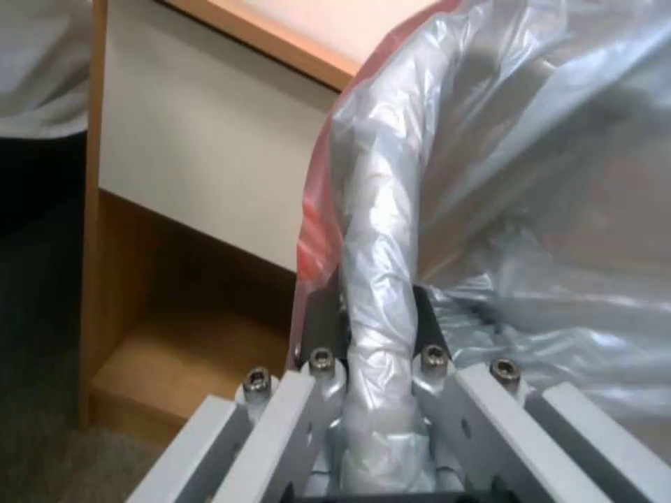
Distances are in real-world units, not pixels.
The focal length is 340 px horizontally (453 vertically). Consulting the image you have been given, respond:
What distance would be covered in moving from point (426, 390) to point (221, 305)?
1.959 feet

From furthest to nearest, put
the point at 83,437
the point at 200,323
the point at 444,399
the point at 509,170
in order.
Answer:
the point at 200,323, the point at 83,437, the point at 509,170, the point at 444,399

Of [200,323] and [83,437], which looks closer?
[83,437]

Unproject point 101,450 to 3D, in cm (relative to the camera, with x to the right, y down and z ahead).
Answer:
(-32.2, 20.1, 46.3)

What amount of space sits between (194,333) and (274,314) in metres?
0.159

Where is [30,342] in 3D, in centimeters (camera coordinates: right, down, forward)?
(-47.3, 10.1, 52.1)

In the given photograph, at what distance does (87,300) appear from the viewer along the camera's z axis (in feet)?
1.309

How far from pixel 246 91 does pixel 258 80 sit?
14 millimetres

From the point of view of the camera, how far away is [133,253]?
0.464 metres

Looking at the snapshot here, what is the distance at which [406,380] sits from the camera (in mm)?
97

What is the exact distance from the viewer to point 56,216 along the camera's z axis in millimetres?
512

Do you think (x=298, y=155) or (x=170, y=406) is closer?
(x=298, y=155)

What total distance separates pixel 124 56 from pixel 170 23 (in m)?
0.051

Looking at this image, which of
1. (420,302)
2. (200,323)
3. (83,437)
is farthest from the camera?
(200,323)

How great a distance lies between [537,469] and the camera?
2.51 inches

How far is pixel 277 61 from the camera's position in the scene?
30.5 centimetres

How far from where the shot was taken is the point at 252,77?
31.0 cm

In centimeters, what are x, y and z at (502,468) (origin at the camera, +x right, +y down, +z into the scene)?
(3.6, 3.4, 7.3)

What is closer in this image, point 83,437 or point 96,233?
point 96,233

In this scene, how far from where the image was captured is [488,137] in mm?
141

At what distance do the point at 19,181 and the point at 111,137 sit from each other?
0.164 m

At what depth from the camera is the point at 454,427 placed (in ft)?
0.292
